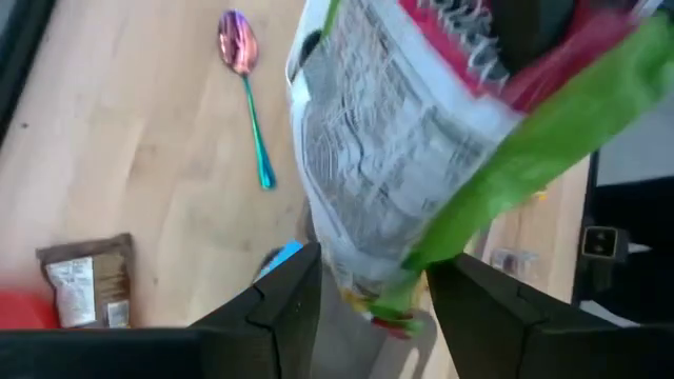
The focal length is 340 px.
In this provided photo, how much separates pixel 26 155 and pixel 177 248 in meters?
0.17

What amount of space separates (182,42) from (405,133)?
1.259ft

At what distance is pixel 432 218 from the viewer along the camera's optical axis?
0.08 metres

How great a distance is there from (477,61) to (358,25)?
1.66 inches

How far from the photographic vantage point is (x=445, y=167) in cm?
7.3

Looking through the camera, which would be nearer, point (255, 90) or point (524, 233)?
point (255, 90)

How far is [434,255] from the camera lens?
0.291 feet

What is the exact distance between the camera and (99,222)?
0.34 meters

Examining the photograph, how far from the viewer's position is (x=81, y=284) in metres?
0.32

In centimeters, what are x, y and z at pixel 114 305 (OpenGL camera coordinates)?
(-21.4, -10.7, -32.1)

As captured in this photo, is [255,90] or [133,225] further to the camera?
[255,90]

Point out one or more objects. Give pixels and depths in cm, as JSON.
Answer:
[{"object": "food packet", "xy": [390, 158], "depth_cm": 8.4}, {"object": "brown packet", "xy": [90, 278], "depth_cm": 31.9}, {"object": "iridescent spoon", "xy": [244, 63], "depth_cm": 38.1}]

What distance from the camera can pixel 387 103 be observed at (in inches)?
3.40

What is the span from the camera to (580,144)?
61 millimetres

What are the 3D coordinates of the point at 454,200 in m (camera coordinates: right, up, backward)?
(0.025, -0.002, -0.075)

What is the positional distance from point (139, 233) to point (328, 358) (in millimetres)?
249

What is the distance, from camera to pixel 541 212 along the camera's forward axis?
0.49 meters

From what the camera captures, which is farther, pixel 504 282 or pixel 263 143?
pixel 263 143
